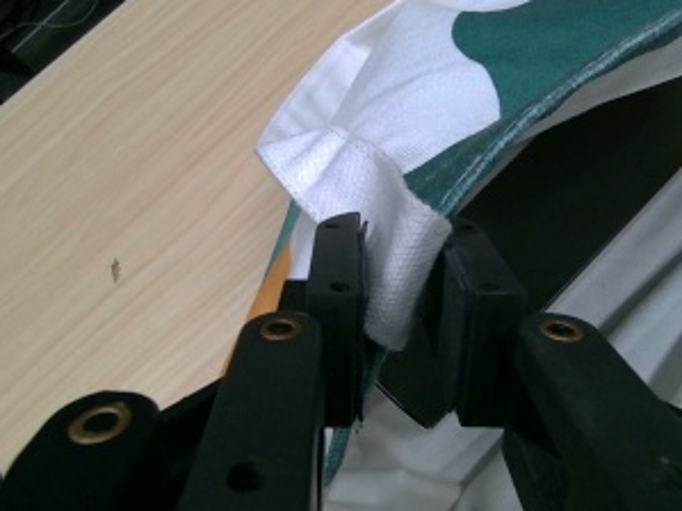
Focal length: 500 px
**Question:** Find which of the point at 163,101 and the point at 523,302 lies farther from the camera.
**Answer:** point at 163,101

**Question:** How far into the scene is the point at 236,443, counting from the camera, in centimeters? Just the number.
**Answer:** 5.5

**Question:** Is the point at 108,67 nearer to the point the photo was taken from than the point at 201,176?
**Answer:** no

**Question:** Guess how far the point at 601,363 is from the lens. [centimeters] Just the number.
**Answer:** 6.6

**Question:** What's the distance from my viewpoint to the point at 534,496, in centimeters? Just the number.
**Answer:** 7.0

**Question:** Taking depth into account, what's the distance between the point at 163,101 and the point at 108,67, in centimeters? Just the number.
**Answer:** 7.3

